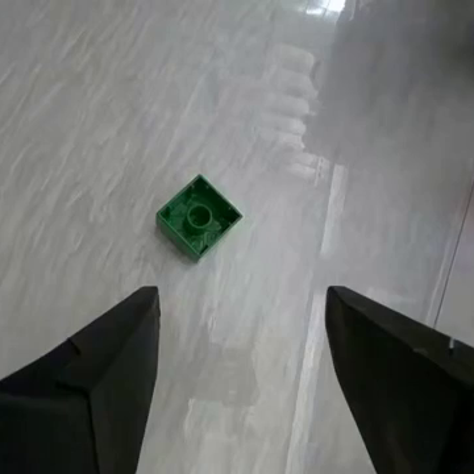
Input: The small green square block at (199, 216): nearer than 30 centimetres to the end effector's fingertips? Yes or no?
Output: yes
